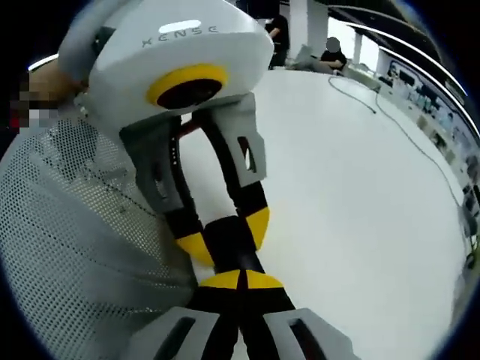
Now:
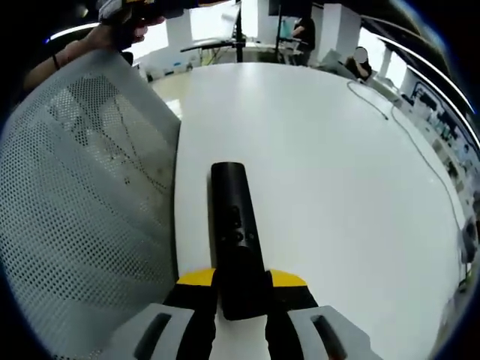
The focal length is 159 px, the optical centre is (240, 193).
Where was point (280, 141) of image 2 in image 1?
[281, 166]
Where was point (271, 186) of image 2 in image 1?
[282, 221]
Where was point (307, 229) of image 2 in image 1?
[323, 257]
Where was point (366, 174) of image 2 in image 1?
[367, 183]
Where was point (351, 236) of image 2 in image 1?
[362, 252]
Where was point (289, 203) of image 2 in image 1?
[302, 235]
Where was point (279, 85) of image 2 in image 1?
[264, 96]
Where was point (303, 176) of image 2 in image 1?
[311, 203]
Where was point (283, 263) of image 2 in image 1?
[306, 294]
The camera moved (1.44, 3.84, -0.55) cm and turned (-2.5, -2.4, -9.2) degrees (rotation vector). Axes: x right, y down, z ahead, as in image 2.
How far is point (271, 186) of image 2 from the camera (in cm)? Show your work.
Same point in image 1: (282, 221)
Lens distortion: small
With the camera's turn undone = (282, 221) rotated by (2.5, 2.4, 9.2) degrees = (284, 221)
Disparity in y = 221 − 186 = 35 px
Pixels from centre = 221 − 193 = 28 px
Depth = (focal length × move down − pixels from centre × move ahead) ÷ disparity = (159 × 3.84 − 28 × (-0.55)) ÷ 35 = (610.56 − (-15.4)) ÷ 35 = 625.96 ÷ 35 = 17.9 cm
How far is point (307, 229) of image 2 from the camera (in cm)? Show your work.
Same point in image 1: (323, 257)
Lens distortion: too large to triangulate
Depth ≈ 14.4 cm
